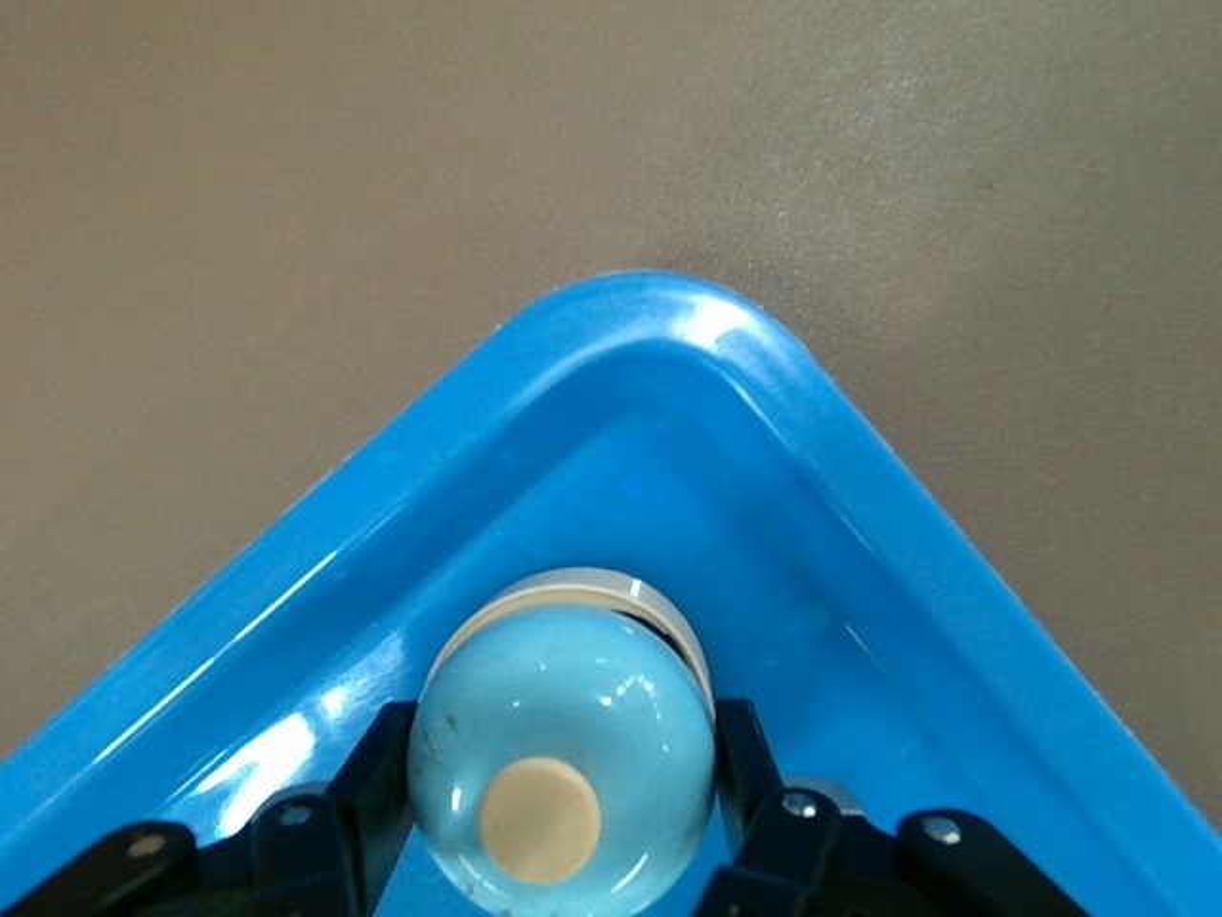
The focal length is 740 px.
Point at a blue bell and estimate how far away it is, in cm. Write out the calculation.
Pixel: (564, 746)
Edge pixels: (409, 761), (715, 761)
Size in the image = 715 − 409 = 306 px
True size ≈ 5.4 cm
Distance from the camera = focal length × true size ÷ size in the image = 740 × 5.4 ÷ 306 = 13.1 cm
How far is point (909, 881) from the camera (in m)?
0.100
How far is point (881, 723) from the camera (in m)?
0.157
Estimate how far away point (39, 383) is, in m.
0.173
